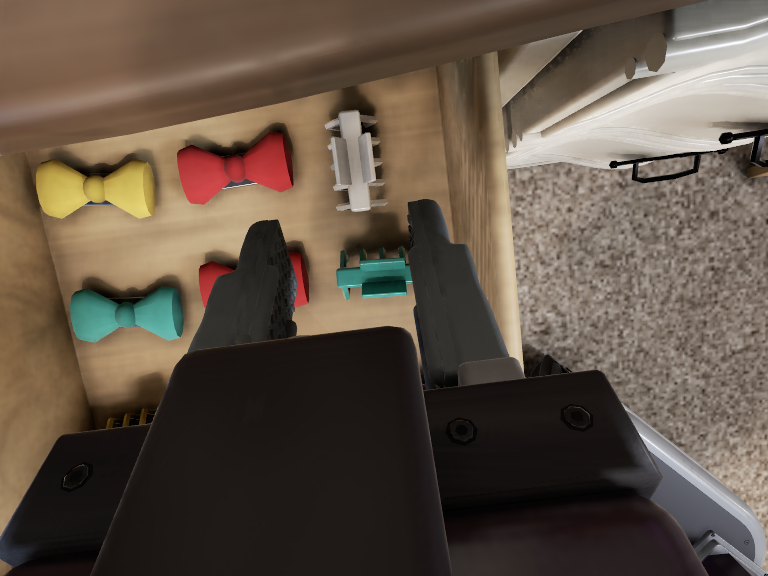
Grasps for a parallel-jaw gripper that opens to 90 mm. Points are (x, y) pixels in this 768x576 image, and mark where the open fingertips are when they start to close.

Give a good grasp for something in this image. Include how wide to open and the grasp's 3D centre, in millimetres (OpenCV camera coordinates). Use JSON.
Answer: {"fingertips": [[130, 278], [137, 342]], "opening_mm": 43, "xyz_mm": [-163, 15, 286]}

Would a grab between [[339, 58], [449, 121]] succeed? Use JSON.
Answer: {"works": false, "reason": "misses"}

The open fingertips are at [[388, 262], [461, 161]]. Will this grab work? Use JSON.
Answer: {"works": false, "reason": "misses"}

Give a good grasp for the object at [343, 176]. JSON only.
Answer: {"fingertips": [[320, 169], [401, 159]]}

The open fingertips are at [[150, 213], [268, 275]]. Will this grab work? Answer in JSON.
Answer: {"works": false, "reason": "misses"}

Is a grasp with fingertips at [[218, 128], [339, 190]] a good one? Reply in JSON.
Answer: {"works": false, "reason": "blocked"}

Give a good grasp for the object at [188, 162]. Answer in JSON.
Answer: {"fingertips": [[233, 134], [248, 205]]}

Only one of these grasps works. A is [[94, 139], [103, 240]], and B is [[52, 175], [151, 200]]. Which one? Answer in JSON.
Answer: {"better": "A", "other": "too_narrow"}

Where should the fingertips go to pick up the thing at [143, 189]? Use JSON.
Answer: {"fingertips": [[101, 156], [108, 223]]}

